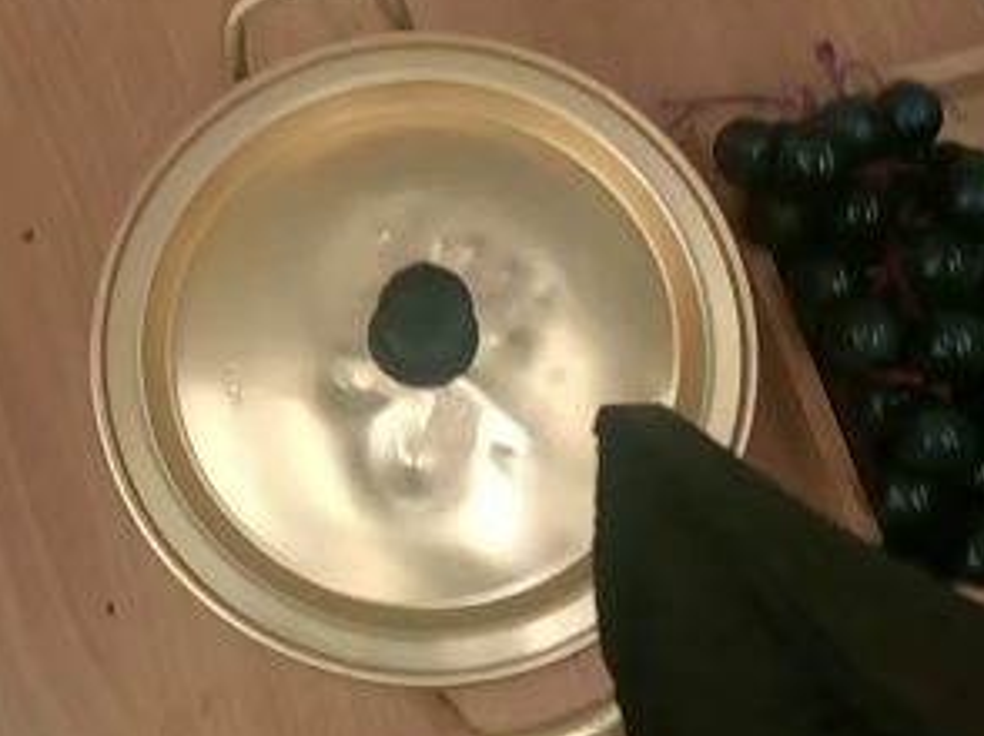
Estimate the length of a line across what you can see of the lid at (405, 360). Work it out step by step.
True size: about 16.9 cm
Edge pixels: (216, 608), (609, 95)
Apparent size = sqrt((609 - 216)^2 + (608 - 95)^2) = 646 px
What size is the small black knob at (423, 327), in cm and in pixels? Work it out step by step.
True size: about 3.0 cm
Edge pixels: (423, 262), (423, 386)
Apparent size = 386 - 262 = 124 px
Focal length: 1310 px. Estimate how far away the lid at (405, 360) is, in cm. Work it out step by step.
Distance = focal length * true size / apparent size = 1310 * 16.9 / 646 = 34.3 cm
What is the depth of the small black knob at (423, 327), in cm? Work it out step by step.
Distance = focal length * true size / apparent size = 1310 * 3.0 / 124 = 31.7 cm
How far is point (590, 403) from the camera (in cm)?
33.4
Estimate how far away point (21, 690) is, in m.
0.38
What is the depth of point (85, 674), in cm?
37.6
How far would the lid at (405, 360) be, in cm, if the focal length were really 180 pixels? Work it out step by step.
Distance = focal length * true size / apparent size = 180 * 16.9 / 646 = 4.7 cm
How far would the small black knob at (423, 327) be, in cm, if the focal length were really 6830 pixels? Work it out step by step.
Distance = focal length * true size / apparent size = 6830 * 3.0 / 124 = 165.2 cm
